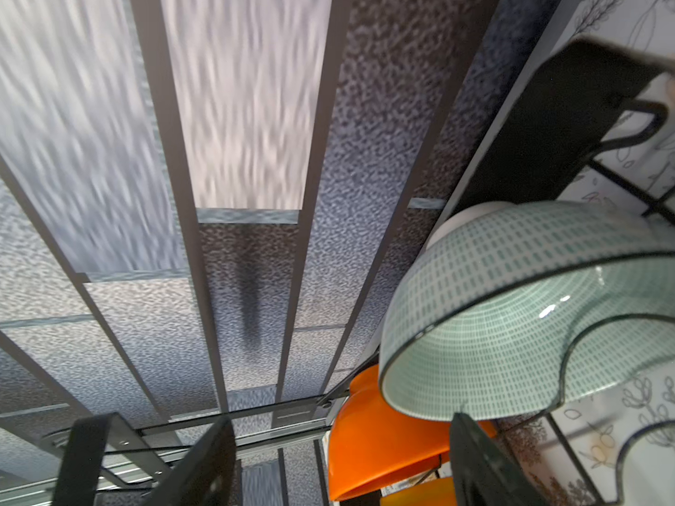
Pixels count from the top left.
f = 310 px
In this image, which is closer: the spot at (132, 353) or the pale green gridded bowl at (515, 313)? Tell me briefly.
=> Should be the pale green gridded bowl at (515, 313).
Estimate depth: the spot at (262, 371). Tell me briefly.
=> Close to 47.5 centimeters.
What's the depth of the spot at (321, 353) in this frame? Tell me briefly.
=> 47.8 centimeters from the camera.
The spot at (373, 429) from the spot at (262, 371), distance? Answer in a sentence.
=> It comes to 34.0 centimeters.
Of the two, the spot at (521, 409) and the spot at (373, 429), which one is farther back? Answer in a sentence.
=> The spot at (373, 429) is the more distant one.
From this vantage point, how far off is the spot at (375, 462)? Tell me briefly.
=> Roughly 16.2 centimeters.
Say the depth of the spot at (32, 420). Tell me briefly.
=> Estimated at 41.4 centimeters.
